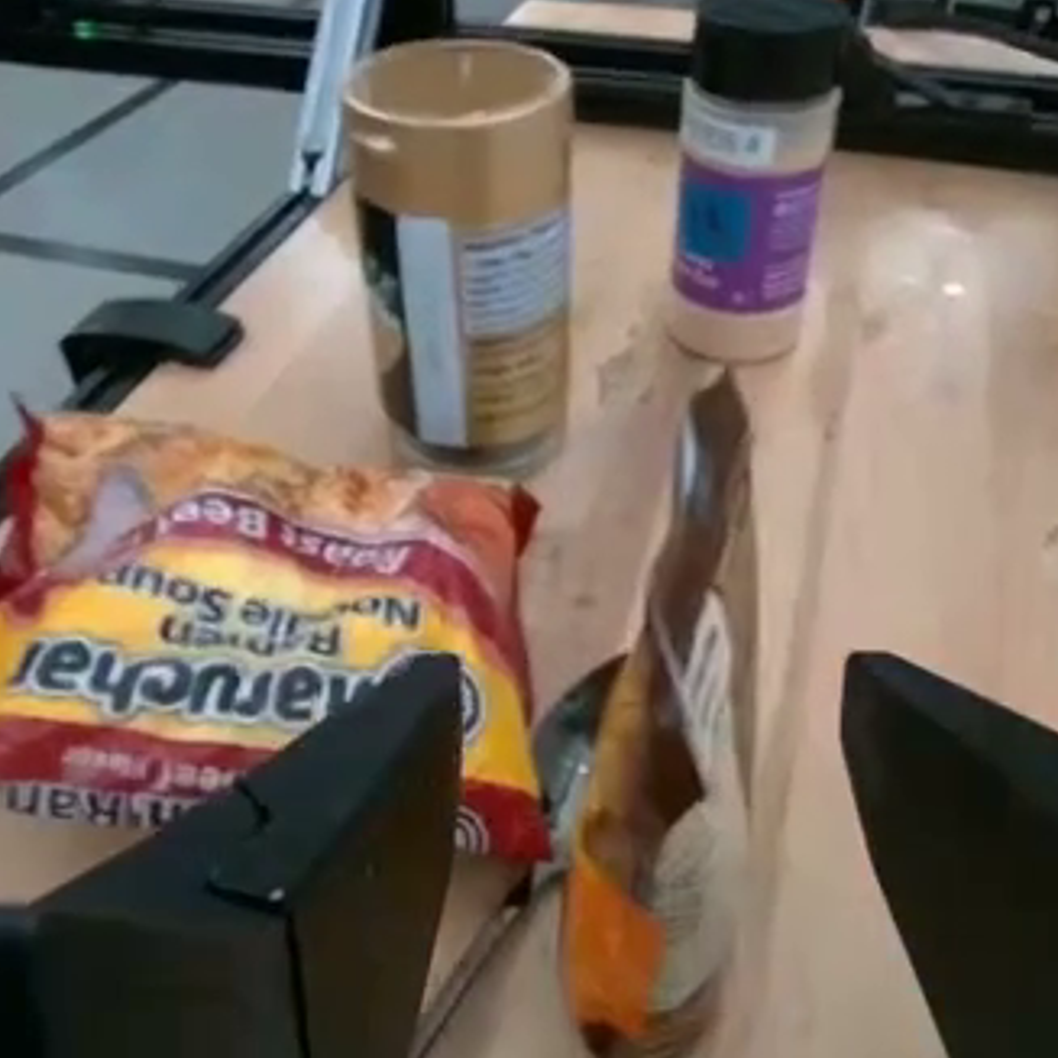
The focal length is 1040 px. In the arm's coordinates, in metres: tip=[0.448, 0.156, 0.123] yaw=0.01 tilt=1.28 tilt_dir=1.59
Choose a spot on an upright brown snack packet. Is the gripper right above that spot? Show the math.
Upright brown snack packet: at (664, 736)
Spot straight below the gripper: (645, 802)
Offset right in the picture ≈ 0.003 m
Offset up in the picture ≈ 0.004 m
Picture right, in the arm's axes = (cos(yaw), sin(yaw)) = (cos(0.01), sin(0.01)) = (1.000, 0.010)
Picture up, in the arm's axes = (-sin(yaw), cos(yaw)) = (-0.010, 1.000)
Move = offset right × picture right + offset up × picture up = 0.003 × (1.000, 0.010) + 0.004 × (-0.010, 1.000) = (0.003, 0.004) m
Target = tip + move = (0.448, 0.156) + (0.003, 0.004) = (0.451, 0.160) m
Distance to move = √(0.003² + 0.004²) = 0.005 m
Lined up (within 0.02 m)? 0.005 < 0.02, so yes
